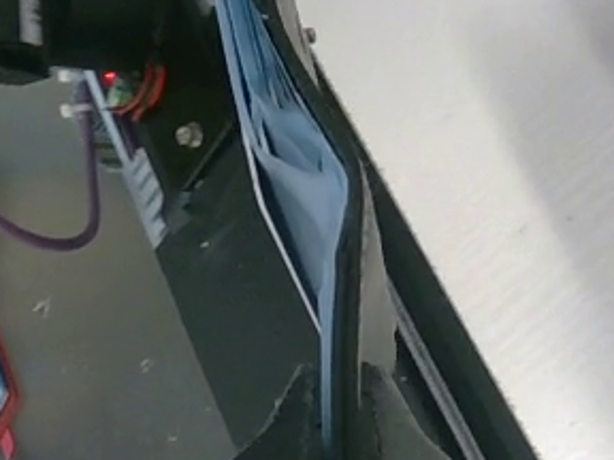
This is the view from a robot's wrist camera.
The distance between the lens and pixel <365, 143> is 37 centimetres.
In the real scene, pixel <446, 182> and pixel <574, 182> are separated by 6 centimetres, point to point.
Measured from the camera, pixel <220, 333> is 44 centimetres away.
